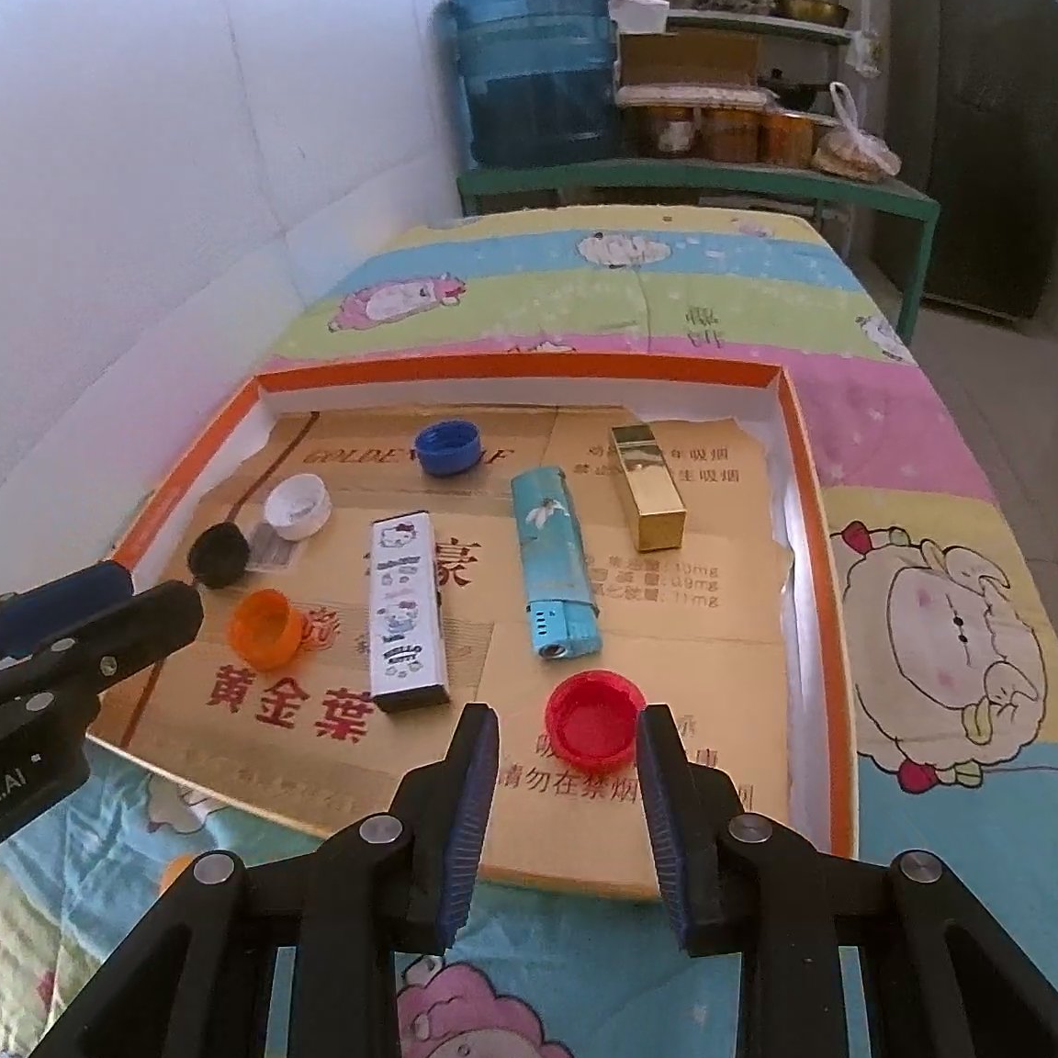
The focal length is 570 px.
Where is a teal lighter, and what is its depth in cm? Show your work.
Location: (553, 560)
Edge pixels: (522, 568), (584, 557)
Apparent span = sqrt((584 - 522)^2 + (568 - 557)^2) = 63 px
Real span: about 2.2 cm
Depth = focal length * real span / apparent span = 570 * 2.2 / 63 = 19.9 cm
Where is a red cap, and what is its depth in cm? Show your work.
Location: (593, 709)
Edge pixels: (580, 769), (603, 670)
Apparent span = sqrt((603 - 580)^2 + (769 - 670)^2) = 102 px
Real span: about 3.1 cm
Depth = focal length * real span / apparent span = 570 * 3.1 / 102 = 17.3 cm
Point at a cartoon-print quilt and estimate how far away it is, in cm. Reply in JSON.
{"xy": [563, 1020], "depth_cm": 11.8}
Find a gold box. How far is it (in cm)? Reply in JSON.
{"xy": [645, 486], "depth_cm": 21.2}
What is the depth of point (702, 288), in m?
0.384
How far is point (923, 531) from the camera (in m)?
0.217
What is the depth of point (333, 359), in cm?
35.8
